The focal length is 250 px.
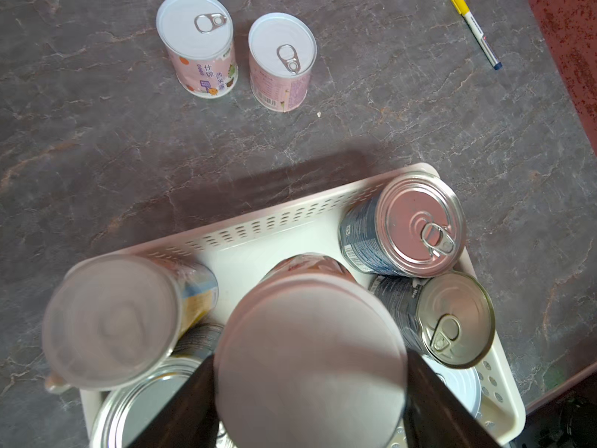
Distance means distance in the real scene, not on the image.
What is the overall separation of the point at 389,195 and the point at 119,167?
29.3 centimetres

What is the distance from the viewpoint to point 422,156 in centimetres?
35.1

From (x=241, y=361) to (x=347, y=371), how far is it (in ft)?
0.111

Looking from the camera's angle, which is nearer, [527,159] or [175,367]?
[175,367]

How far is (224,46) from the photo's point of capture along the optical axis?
270 mm

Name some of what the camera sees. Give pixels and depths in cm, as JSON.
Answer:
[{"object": "yellow-labelled can", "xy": [111, 322], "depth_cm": 14.0}]

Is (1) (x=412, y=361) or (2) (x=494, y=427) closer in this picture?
(1) (x=412, y=361)

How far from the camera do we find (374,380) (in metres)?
0.081

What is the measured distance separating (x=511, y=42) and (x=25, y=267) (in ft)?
2.411

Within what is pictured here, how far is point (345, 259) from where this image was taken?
30.6cm

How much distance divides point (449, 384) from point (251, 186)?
0.289m

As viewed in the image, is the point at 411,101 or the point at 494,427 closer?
the point at 494,427

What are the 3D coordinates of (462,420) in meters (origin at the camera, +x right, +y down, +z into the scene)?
(0.041, 0.046, 0.061)

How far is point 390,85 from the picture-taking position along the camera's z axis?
36.2 cm

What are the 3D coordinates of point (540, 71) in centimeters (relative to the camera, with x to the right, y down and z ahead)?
(41.6, -24.6, 40.8)

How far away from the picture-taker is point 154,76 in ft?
1.035

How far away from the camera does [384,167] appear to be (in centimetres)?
34.0

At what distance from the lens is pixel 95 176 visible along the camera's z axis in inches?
11.35
